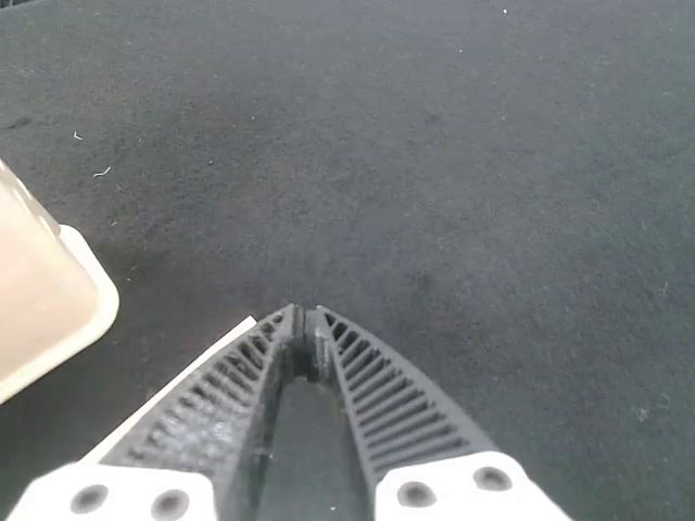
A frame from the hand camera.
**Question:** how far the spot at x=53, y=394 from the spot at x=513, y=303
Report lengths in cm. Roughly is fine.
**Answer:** approx 18 cm

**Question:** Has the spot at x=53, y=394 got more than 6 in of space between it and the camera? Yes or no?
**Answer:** Yes.

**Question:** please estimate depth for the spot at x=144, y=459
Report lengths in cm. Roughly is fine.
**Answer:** About 8 cm from the camera.

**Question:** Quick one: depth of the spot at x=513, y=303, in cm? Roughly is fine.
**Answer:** Around 20 cm.

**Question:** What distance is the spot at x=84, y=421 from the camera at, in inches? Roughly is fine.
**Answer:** It's 7 in away.

